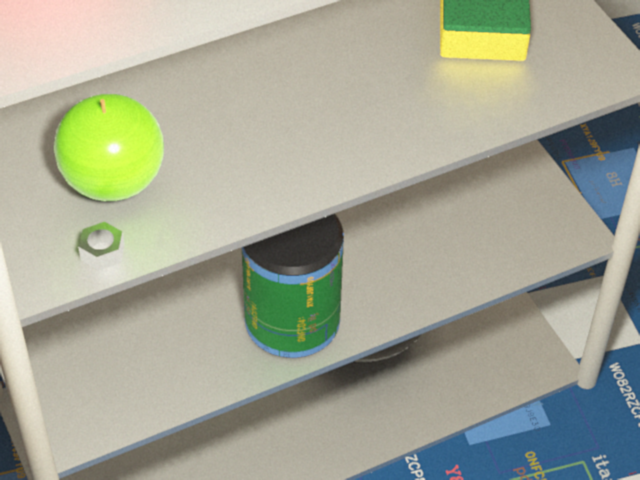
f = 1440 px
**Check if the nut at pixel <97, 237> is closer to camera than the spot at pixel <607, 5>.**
yes

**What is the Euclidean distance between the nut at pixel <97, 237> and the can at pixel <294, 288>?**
166 millimeters

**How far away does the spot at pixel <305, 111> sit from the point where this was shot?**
1003 millimeters

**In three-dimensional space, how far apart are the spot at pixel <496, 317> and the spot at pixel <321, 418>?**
200 millimeters

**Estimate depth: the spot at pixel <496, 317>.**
1353 millimeters

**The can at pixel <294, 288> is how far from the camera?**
1023 millimeters

